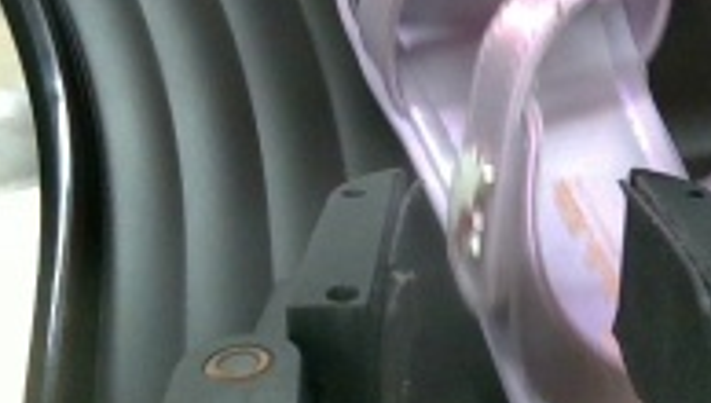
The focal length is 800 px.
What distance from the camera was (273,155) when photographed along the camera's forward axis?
0.192m

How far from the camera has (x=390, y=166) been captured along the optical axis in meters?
0.188

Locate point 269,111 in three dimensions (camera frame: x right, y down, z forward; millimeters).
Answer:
(-20, -22, 198)

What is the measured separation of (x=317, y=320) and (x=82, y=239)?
0.377ft

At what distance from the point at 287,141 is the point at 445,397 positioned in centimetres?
7.2

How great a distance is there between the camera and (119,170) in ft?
0.630

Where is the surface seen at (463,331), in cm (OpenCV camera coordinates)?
(2.3, 2.7, 16.6)

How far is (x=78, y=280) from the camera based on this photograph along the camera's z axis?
176 millimetres

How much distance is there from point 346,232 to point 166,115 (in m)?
0.118

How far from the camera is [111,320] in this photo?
0.176 metres

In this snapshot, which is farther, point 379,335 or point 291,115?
point 291,115

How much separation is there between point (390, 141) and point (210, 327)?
0.195 feet

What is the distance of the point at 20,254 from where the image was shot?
0.411 metres

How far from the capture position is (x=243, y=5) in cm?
21.3

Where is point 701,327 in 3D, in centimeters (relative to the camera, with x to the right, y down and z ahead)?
(3.4, 1.3, 7.6)

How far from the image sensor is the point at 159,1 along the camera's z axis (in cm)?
21.5

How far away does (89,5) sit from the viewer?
0.704 ft

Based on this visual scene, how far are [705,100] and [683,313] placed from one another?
13.0cm
